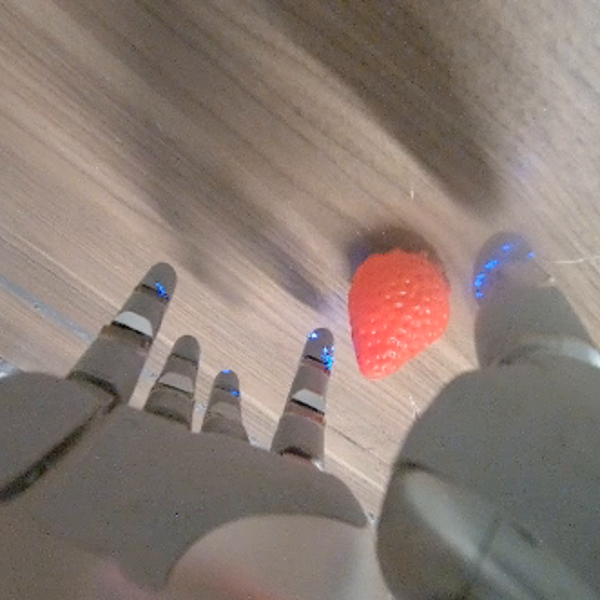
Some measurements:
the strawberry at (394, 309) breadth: 36 millimeters.
